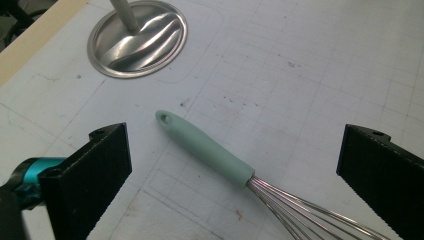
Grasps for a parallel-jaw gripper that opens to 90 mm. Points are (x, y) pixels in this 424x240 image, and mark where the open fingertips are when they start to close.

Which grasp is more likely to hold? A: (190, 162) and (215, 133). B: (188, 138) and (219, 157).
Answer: A

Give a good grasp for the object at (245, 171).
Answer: [[189, 165], [216, 131]]

